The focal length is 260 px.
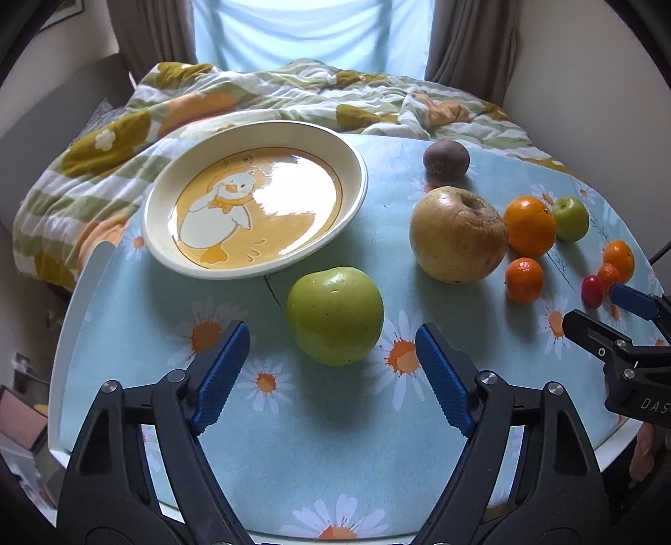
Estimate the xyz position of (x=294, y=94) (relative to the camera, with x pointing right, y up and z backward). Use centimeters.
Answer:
(-13.1, 54.5, -74.0)

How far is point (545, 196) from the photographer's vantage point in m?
0.262

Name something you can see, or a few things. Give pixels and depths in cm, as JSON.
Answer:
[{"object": "duck", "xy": [256, 197], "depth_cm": 22.6}, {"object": "green apple", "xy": [334, 315], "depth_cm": 12.3}, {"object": "kiwi", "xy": [446, 157], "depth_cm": 23.6}, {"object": "large wrinkled apple", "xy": [458, 235], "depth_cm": 14.2}]

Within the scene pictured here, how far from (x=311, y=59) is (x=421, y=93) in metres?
0.617

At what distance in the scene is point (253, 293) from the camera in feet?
0.588

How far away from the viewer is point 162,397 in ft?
0.187

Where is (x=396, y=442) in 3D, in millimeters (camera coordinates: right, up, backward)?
(38, -111, -122)

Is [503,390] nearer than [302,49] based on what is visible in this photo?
Yes

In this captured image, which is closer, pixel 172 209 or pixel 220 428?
pixel 220 428

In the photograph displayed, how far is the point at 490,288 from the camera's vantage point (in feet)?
0.602

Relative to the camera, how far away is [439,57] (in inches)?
38.89

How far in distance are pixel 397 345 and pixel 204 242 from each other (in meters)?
0.168

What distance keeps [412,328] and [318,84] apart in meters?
1.022

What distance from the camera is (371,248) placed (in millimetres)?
204

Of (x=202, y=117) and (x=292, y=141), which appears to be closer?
(x=292, y=141)

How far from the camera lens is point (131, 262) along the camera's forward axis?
7.42 inches

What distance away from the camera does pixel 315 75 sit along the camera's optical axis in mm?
887

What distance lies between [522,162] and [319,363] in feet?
1.333
